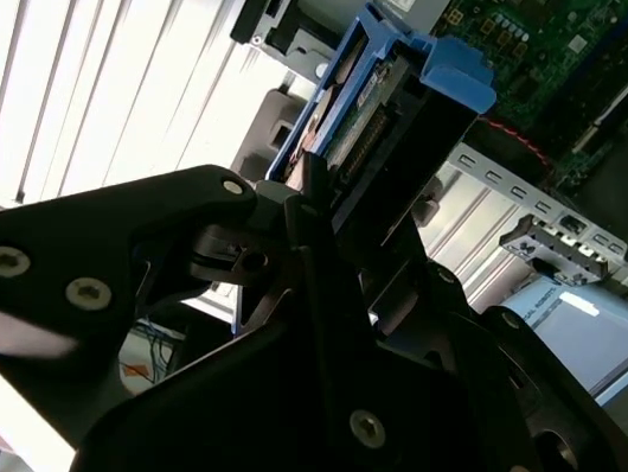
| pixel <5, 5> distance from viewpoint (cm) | 41.8 |
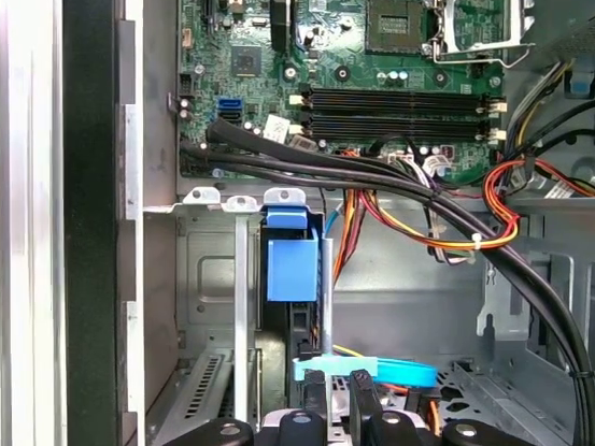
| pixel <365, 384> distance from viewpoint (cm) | 14.1 |
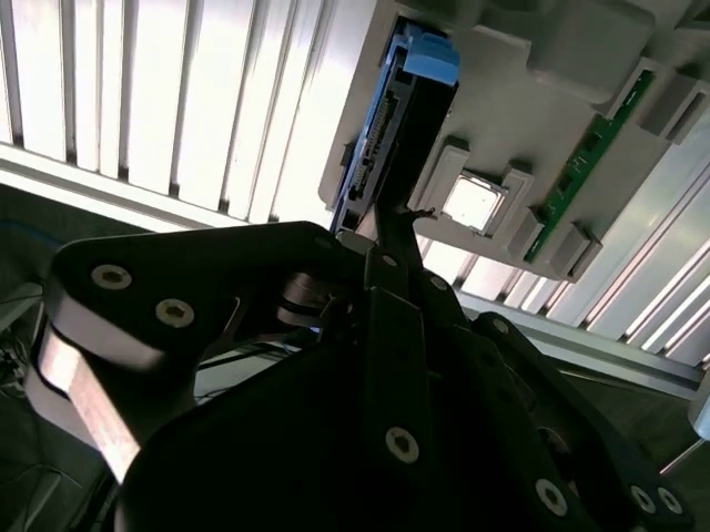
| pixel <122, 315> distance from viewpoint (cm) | 7.0 |
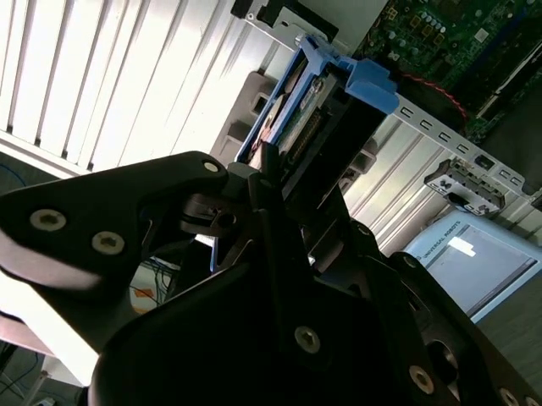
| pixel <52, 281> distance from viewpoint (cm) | 6.5 |
